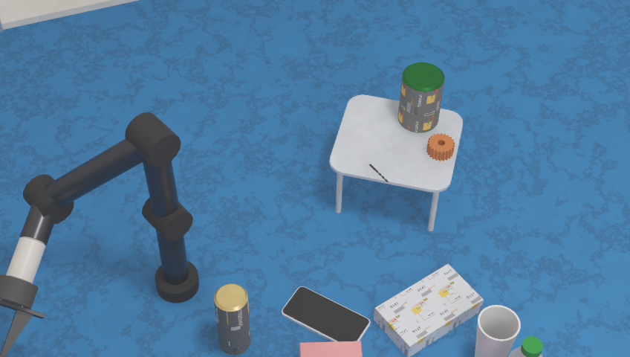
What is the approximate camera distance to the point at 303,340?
166.2 cm

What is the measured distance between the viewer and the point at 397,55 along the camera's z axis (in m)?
2.138

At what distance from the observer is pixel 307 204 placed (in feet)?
6.097

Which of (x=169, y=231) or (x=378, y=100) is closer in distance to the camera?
(x=169, y=231)

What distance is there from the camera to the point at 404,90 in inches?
68.79

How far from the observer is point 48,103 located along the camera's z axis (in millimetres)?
2026

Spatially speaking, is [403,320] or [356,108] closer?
[403,320]

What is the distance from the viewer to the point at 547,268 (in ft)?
5.802

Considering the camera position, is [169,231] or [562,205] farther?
[562,205]

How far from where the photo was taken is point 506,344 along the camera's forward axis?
154.6 centimetres

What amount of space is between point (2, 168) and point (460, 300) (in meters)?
0.896

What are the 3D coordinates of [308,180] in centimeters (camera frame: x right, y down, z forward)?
(-1.2, 0.4, 189.8)

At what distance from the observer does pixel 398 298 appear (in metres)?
1.676

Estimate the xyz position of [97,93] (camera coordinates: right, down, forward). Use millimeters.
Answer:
(-444, -174, 2047)

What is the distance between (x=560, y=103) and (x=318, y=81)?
49.8cm

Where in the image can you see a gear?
[440, 146]

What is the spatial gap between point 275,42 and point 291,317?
0.713 metres

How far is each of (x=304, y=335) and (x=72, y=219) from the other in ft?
1.605

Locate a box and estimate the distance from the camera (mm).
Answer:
[428, 310], 1661 mm
